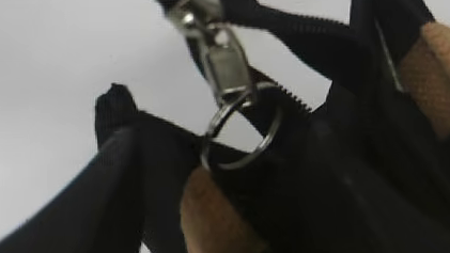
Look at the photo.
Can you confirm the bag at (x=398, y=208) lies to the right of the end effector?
yes

